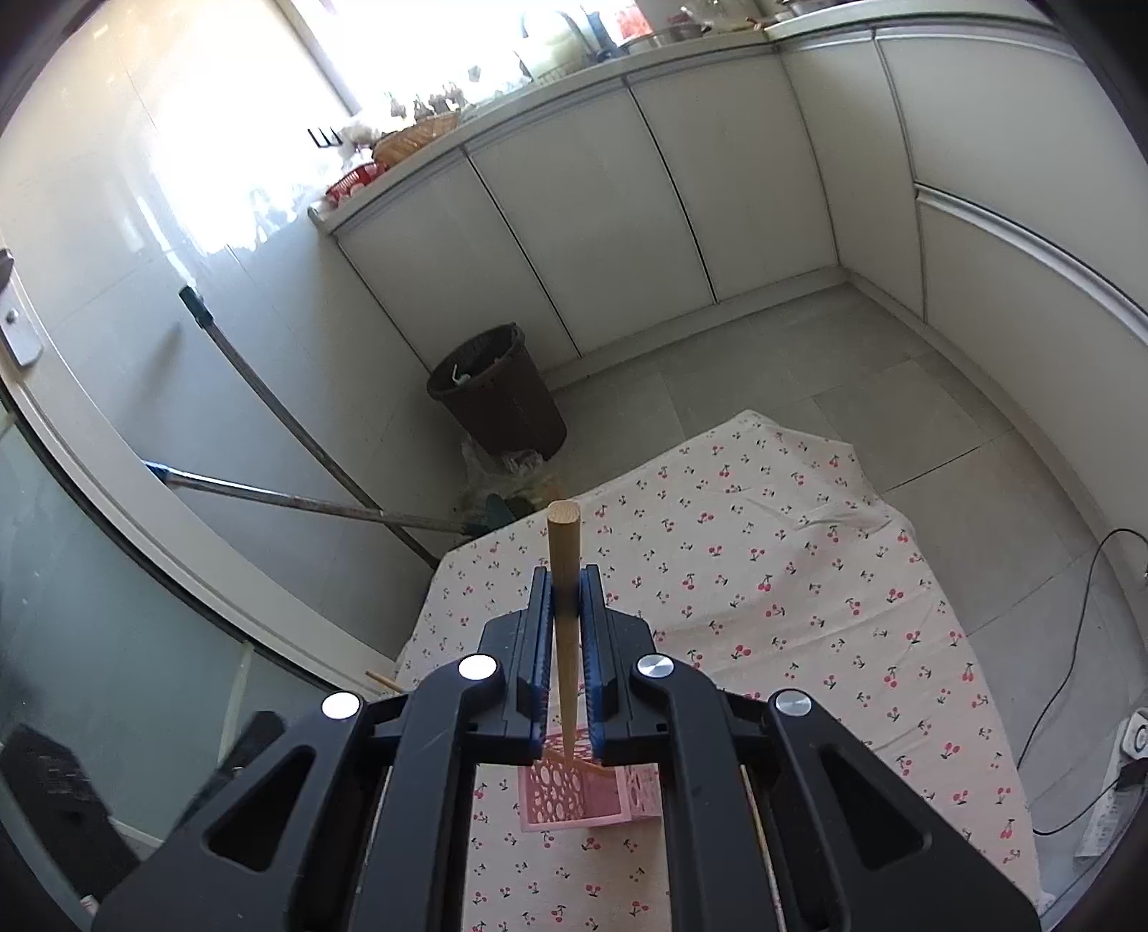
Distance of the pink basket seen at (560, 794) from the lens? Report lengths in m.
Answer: 0.267 m
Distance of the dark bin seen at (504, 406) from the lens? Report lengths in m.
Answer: 0.948 m
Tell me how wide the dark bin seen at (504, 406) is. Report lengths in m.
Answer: 0.214 m
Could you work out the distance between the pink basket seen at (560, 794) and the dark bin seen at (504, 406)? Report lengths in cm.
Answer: 79.5 cm
